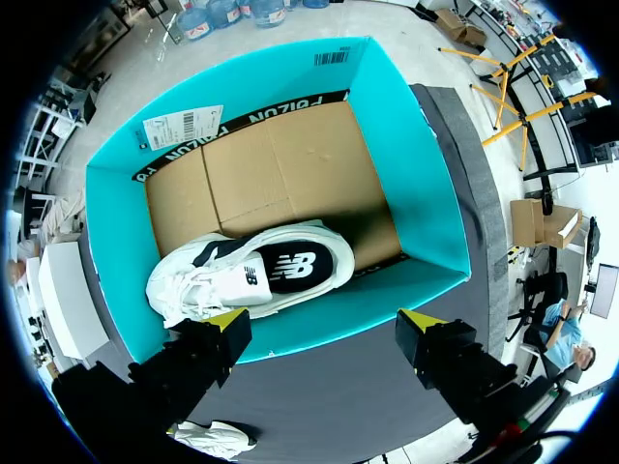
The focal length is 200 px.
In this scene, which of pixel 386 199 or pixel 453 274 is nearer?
pixel 453 274

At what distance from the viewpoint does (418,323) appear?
0.082m

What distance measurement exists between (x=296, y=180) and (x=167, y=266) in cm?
21.9

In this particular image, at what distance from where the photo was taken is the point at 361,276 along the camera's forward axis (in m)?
0.280

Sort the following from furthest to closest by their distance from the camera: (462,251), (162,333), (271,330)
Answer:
(162,333) > (271,330) > (462,251)

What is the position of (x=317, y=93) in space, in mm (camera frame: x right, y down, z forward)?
(-9, -214, 246)

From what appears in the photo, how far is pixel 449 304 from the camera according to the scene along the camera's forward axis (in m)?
0.329

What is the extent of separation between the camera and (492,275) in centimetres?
33.9

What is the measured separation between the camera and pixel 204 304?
182 millimetres

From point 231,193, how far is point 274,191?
0.067 metres

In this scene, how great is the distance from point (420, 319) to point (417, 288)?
0.339ft

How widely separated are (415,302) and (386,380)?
0.968ft

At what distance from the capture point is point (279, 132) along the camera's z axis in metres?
0.281

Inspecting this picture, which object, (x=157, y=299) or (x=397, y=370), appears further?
(x=397, y=370)

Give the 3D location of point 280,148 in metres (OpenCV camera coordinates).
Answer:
(-0.067, -0.136, 0.283)

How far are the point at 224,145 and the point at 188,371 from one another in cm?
31.9

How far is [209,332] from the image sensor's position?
6.9 centimetres

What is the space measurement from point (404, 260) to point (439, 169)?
0.158m

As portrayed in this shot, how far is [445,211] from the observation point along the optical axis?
0.174m

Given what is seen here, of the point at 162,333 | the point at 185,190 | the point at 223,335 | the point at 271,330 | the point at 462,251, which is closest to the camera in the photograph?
the point at 223,335

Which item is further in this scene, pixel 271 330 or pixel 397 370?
pixel 397 370

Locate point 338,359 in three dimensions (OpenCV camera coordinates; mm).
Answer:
(25, 214, 314)

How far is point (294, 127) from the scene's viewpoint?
28.2cm
